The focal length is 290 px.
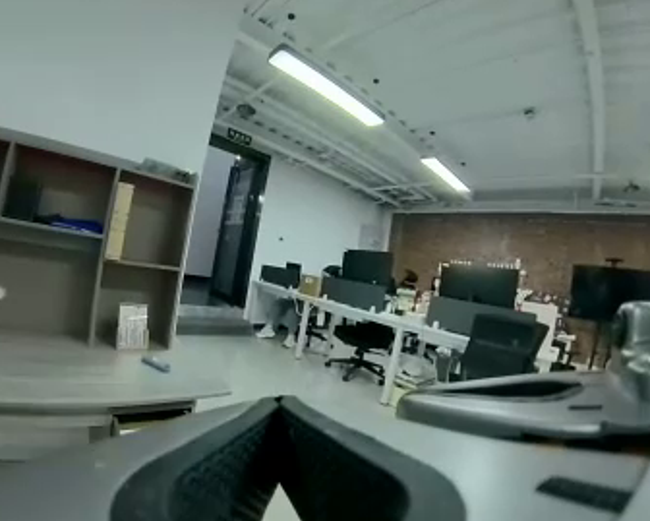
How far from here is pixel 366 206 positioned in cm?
544.6

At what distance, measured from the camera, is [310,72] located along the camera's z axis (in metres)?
1.892

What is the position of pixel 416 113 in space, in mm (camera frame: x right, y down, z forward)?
(1039, -1583, 2995)

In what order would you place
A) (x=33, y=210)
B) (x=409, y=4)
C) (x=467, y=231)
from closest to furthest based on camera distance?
(x=33, y=210) < (x=409, y=4) < (x=467, y=231)

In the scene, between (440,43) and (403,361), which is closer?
(440,43)

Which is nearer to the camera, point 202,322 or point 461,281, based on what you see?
point 461,281

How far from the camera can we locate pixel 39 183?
1.855 ft

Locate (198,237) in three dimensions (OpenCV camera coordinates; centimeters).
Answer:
(-188.8, -35.1, 408.5)

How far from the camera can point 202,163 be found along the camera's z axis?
100.6 cm

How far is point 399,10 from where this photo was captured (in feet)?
5.527

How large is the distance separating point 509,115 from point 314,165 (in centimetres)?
273.0

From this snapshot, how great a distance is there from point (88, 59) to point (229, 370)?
2506 mm

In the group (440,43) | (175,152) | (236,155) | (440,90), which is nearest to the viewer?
(175,152)

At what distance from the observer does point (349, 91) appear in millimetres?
2130

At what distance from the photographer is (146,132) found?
83.9 cm

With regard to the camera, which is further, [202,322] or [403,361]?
[202,322]

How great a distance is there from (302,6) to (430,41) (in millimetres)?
999

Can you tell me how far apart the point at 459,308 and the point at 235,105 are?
9.658 ft

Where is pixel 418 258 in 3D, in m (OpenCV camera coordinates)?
(1.749, -0.033, 5.458)

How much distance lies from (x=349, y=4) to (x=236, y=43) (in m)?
1.009

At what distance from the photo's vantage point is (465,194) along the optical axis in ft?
16.040

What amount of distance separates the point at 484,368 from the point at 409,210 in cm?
404.1

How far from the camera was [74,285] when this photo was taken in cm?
72.2
